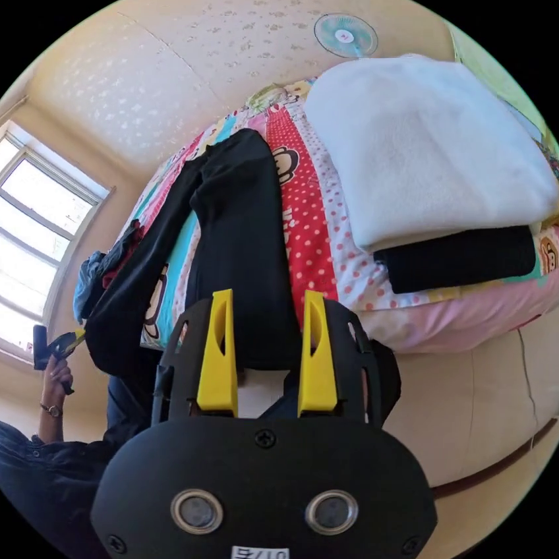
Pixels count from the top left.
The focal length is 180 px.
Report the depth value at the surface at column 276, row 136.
Estimated at 42.9 cm.
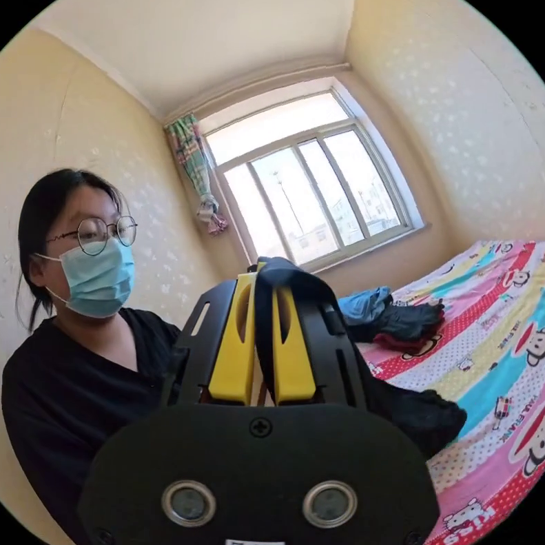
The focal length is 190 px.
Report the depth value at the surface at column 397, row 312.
Estimated at 72.0 cm.
